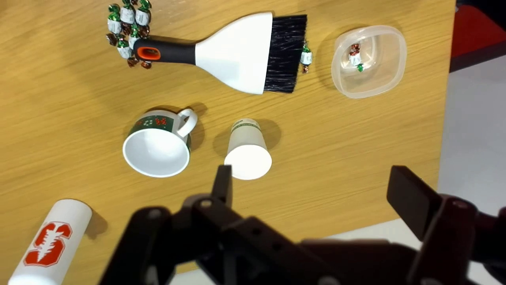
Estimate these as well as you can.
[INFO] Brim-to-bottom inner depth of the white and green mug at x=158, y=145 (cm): 7.8
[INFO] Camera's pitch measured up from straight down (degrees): 39
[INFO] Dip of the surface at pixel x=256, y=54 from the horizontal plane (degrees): 7
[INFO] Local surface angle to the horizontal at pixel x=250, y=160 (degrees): 3
